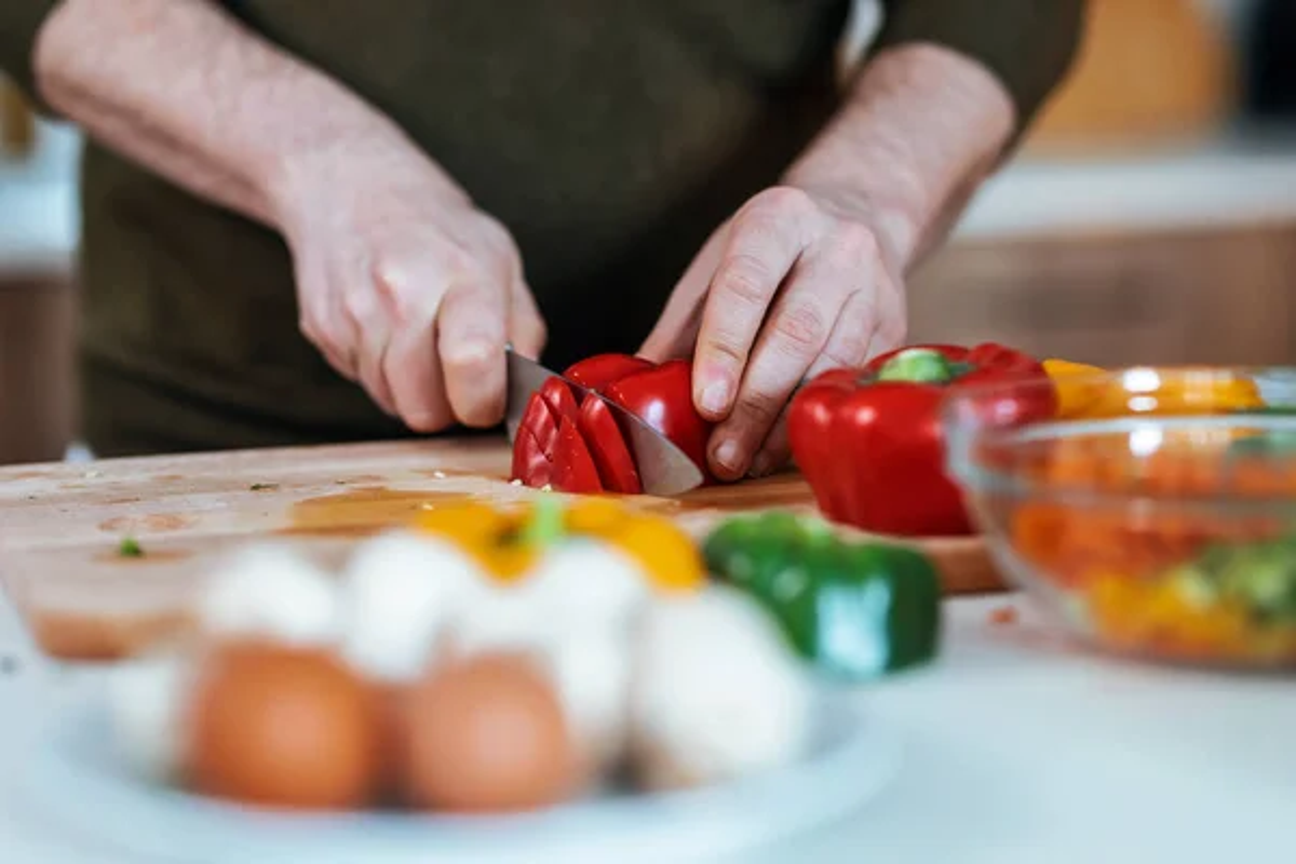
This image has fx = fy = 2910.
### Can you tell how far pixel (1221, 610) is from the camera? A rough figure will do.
approximately 0.86 meters

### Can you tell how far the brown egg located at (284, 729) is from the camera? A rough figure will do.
approximately 0.70 meters

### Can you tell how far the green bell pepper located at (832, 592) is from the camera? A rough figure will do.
approximately 0.87 meters

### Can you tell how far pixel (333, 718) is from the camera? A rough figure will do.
approximately 0.71 meters

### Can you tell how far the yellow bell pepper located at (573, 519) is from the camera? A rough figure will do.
approximately 0.89 meters

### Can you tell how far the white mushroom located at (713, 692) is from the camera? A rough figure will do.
approximately 0.73 meters

